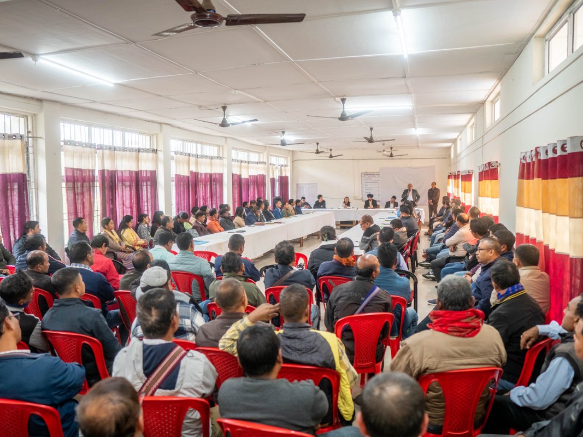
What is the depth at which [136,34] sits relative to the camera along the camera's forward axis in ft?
11.7

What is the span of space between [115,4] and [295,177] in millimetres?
15362

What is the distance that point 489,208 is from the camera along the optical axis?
611 cm

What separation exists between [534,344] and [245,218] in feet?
27.7

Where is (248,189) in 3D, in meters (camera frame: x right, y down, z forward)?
(-1.43, -0.97, 13.69)

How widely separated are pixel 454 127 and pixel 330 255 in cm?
726

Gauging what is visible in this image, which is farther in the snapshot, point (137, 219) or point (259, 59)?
point (137, 219)

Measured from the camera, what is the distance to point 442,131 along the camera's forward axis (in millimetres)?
11055

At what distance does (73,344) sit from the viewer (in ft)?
7.62

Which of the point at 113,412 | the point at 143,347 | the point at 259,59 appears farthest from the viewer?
the point at 259,59

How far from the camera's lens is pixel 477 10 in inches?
128

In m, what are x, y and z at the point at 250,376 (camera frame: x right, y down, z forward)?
(-0.16, 0.61, 1.58)

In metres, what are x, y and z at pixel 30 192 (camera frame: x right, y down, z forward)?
(-4.12, -0.42, 6.51)

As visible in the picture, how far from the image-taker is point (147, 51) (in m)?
4.04

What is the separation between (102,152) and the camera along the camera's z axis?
25.5 feet

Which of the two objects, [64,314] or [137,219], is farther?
[137,219]

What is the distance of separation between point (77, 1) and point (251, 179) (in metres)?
11.2

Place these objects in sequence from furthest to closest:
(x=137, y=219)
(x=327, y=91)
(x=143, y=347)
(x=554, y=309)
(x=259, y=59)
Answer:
(x=137, y=219) → (x=327, y=91) → (x=259, y=59) → (x=554, y=309) → (x=143, y=347)

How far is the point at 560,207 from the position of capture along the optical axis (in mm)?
2930

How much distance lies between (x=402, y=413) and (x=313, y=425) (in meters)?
0.55

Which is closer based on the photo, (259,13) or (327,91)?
(259,13)

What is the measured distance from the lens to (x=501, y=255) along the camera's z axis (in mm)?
3795

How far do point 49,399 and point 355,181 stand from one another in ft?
53.5
